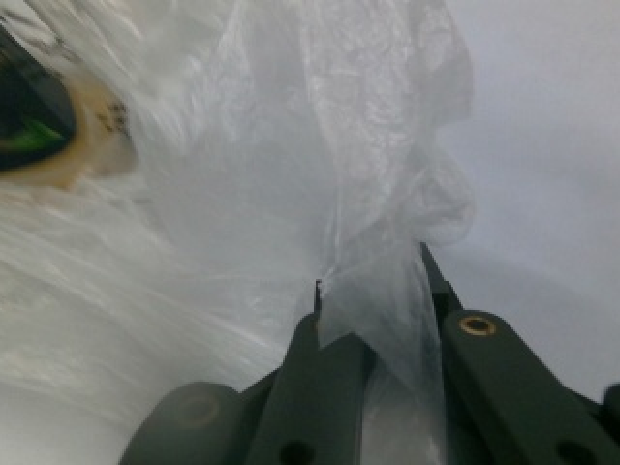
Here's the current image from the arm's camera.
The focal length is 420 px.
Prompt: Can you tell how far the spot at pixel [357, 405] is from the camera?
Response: 5.4 cm

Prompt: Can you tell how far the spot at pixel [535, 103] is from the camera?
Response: 16.5 cm

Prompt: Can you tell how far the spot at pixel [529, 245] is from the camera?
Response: 13.3 cm

